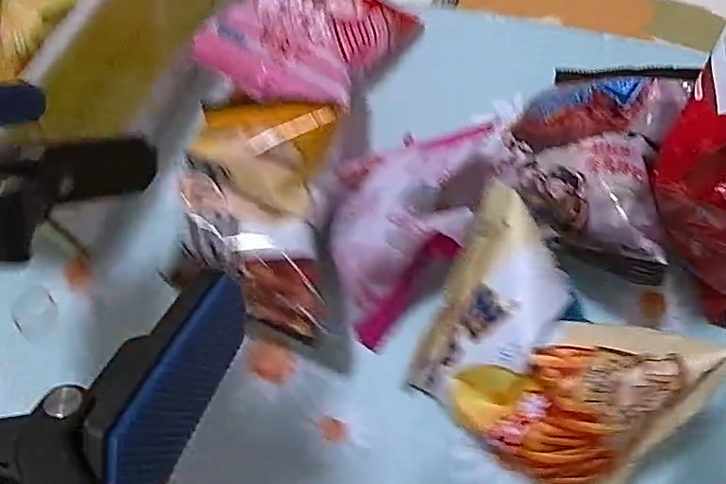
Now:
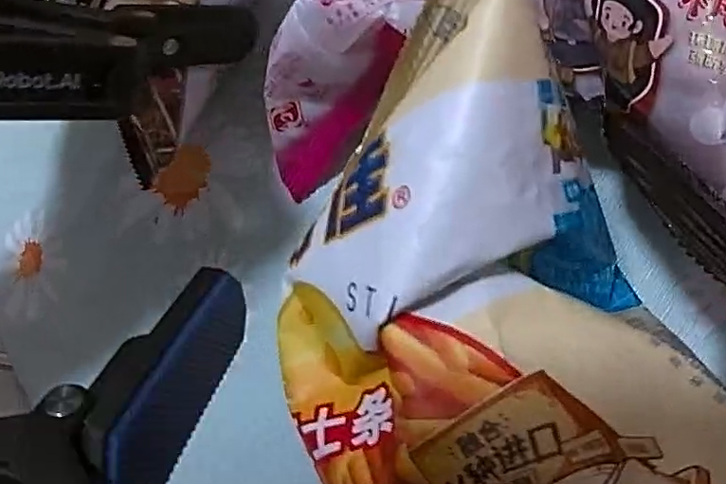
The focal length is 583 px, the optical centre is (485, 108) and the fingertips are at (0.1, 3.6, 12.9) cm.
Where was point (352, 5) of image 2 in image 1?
[416, 225]
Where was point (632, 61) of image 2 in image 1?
[571, 205]
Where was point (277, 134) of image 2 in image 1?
[356, 312]
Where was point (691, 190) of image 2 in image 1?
[617, 253]
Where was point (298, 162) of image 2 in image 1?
[375, 324]
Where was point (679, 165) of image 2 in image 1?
[607, 244]
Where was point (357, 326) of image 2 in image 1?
[514, 365]
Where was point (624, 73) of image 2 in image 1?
[568, 212]
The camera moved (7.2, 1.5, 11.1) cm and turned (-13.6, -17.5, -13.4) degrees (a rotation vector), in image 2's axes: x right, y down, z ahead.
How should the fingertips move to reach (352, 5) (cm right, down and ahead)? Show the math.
Same point in image 1: (416, 225)
Lens distortion: small
Corrected for the turn = (416, 225) rotated by (13.6, 17.5, 13.4) degrees = (586, 88)
Shift in x = 586 - 352 = 234 px
Pixels from centre = 586 - 485 = 101 px
Depth = (focal length * move right - pixels from centre * move ahead) / shift = (583 * 7.2 - 101 * 11.1) / 234 = (4197.6 - 1121.1) / 234 = 3076.5 / 234 = 13.1 cm
Right of the camera = (x - centre x) * depth / focal length = (352 - 485) * 13.1 / 583 = -3.0 cm
Down from the camera = (y - centre y) * depth / focal length = (5 - 108) * 13.1 / 583 = -2.3 cm
Offset = (right, down, depth) - fingertips = (-3.0, -2.3, 13.1) - (0.1, 3.6, 12.9) = (-3.1, -5.9, 0.2) cm
Is that point where the fingertips would close? no
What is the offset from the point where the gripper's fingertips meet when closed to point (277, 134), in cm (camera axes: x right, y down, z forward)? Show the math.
Same point in image 1: (356, 312)
Lens distortion: large, but it mostly cancels out here
Corrected for the turn = (356, 312) rotated by (13.6, 17.5, 13.4) degrees = (512, 151)
Shift in x = 512 - 277 = 235 px
Pixels from centre = 512 - 485 = 27 px
Depth = (focal length * move right - pixels from centre * move ahead) / shift = (583 * 7.2 - 27 * 11.1) / 235 = (4197.6 - 299.7) / 235 = 3897.9 / 235 = 16.6 cm
Right of the camera ≈ -6.2 cm
Down from the camera ≈ 0.8 cm
Offset = (right, down, depth) - fingertips = (-6.2, 0.8, 16.6) - (0.1, 3.6, 12.9) = (-6.3, -2.8, 3.7) cm
Is that point where the fingertips would close? no
